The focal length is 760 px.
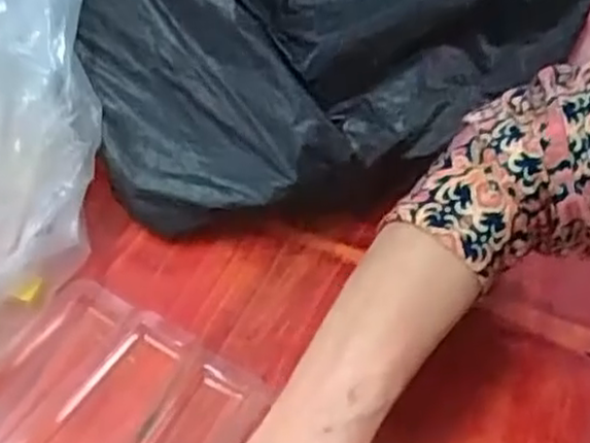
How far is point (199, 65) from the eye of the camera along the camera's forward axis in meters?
0.417

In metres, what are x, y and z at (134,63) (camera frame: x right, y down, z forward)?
(-0.092, -0.090, 0.437)

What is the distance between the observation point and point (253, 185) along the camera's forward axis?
42.0 cm

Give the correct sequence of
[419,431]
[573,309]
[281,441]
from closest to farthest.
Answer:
[281,441] → [419,431] → [573,309]

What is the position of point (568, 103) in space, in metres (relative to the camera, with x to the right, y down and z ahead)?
(0.116, -0.050, 0.322)

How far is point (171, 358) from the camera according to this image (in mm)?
403

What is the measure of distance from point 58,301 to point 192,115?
0.125 metres

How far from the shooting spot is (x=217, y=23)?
16.31 inches

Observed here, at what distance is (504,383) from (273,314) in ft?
0.427

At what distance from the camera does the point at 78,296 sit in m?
0.411

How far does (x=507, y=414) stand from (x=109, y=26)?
0.306 metres

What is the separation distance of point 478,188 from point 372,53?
4.77 inches

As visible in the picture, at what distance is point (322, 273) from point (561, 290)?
0.137m

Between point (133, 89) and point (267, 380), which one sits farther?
point (133, 89)

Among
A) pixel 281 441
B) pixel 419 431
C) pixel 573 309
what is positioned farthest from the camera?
pixel 573 309

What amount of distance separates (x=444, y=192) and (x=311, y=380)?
10.2 cm

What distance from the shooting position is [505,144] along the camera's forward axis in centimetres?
33.5

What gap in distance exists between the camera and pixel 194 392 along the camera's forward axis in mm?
385

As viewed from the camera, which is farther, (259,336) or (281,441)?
(259,336)

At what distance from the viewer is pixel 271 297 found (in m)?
0.428

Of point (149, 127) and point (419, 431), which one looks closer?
point (419, 431)

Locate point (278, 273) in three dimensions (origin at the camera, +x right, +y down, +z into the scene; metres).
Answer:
(-0.010, 0.030, 0.438)

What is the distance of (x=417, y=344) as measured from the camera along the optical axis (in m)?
0.313
